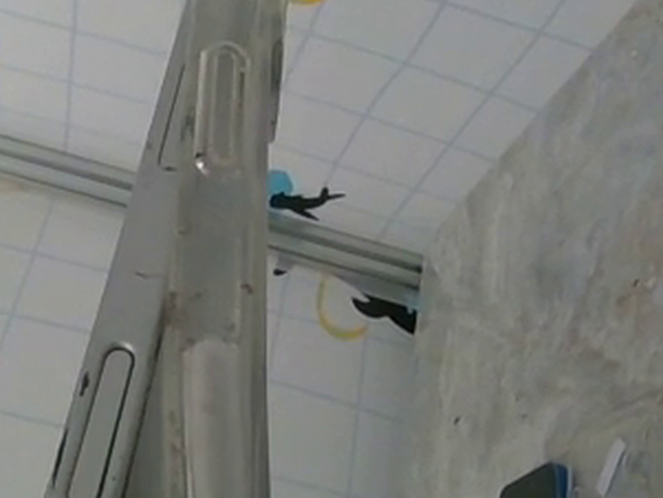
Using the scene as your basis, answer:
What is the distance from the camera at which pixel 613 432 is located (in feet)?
1.54

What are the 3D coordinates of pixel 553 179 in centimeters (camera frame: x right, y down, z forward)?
(15.2, -4.8, 62.9)

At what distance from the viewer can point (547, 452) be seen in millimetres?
530

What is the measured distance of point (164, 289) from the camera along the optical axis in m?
0.09

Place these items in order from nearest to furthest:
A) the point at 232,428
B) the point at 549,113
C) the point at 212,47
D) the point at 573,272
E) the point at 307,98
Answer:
the point at 232,428
the point at 212,47
the point at 573,272
the point at 549,113
the point at 307,98

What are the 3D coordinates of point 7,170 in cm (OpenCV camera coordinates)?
(-32.2, -7.8, 82.4)

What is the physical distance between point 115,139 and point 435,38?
0.33 m

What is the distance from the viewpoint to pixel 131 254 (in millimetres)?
95

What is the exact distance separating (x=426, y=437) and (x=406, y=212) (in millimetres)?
233

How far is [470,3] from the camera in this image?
2.055 ft

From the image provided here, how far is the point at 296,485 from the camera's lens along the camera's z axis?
0.80 meters

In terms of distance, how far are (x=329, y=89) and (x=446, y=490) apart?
328mm

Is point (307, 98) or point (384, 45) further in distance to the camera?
point (307, 98)

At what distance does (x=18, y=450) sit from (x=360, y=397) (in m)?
0.33

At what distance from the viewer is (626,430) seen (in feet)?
1.50

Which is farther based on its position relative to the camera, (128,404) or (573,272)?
(573,272)

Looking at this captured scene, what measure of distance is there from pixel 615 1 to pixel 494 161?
0.648ft

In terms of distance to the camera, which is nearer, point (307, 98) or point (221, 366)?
point (221, 366)

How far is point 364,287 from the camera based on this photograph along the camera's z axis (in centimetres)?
91.4

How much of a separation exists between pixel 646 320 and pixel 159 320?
1.389ft

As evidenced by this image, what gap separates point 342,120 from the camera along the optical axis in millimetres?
753

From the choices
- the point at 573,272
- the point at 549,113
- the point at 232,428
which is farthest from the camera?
the point at 549,113

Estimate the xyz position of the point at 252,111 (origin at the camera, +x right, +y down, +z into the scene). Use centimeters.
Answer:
(-1.0, -1.7, 10.4)
